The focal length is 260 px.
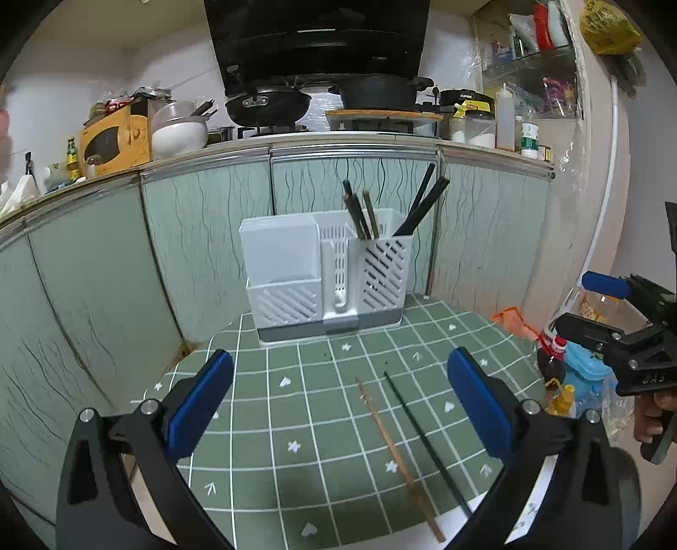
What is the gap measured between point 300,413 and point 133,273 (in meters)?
0.703

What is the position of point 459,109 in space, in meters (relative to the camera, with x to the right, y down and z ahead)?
(0.459, -0.654, 0.757)

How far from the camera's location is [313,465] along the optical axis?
8.74 inches

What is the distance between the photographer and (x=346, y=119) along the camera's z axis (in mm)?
803

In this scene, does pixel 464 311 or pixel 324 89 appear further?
pixel 324 89

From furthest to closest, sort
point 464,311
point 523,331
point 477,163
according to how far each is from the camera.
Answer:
point 523,331 > point 477,163 > point 464,311

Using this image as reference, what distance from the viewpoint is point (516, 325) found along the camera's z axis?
28.06 inches

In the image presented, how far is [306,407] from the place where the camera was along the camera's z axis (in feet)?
0.957

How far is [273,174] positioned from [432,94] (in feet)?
3.105

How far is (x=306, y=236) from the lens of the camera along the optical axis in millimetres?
342

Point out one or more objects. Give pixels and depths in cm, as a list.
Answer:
- green checked table (296, 402): 29.8 cm
- brown chopstick (398, 457): 22.4 cm
- white slotted utensil holder (328, 277): 36.3 cm
- black chopstick (425, 440): 24.3 cm

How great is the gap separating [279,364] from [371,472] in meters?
0.202

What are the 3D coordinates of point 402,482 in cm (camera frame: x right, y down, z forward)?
(6.5, 20.5, 20.1)

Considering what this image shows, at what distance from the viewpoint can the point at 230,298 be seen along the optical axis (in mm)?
805

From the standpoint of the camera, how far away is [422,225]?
0.693m

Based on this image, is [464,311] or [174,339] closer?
[464,311]

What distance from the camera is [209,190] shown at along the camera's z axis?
2.091 feet

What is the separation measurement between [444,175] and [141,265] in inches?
37.15
